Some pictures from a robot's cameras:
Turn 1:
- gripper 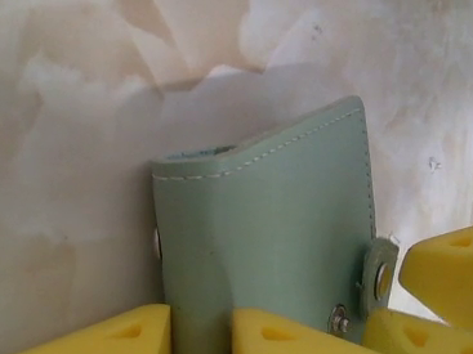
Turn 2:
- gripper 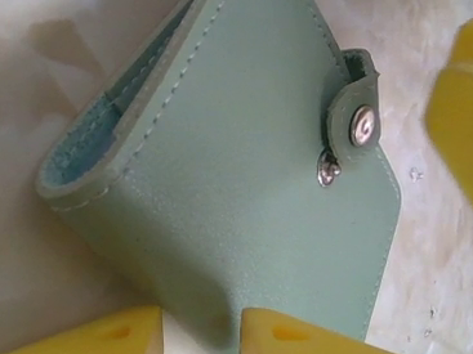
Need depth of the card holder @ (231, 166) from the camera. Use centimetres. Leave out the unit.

9.2

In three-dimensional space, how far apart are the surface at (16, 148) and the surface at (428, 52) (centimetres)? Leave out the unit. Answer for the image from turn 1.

18.9

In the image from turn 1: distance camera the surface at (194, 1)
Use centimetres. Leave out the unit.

10.3

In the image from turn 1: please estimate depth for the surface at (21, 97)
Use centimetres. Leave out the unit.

7.5

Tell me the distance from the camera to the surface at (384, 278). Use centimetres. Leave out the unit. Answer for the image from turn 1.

14.2

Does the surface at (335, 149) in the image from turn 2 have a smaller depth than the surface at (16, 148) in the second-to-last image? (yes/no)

no

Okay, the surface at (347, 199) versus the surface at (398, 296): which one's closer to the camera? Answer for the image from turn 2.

surface at (347, 199)

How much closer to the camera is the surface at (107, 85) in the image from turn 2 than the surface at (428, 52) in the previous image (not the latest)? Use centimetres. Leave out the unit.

12.9

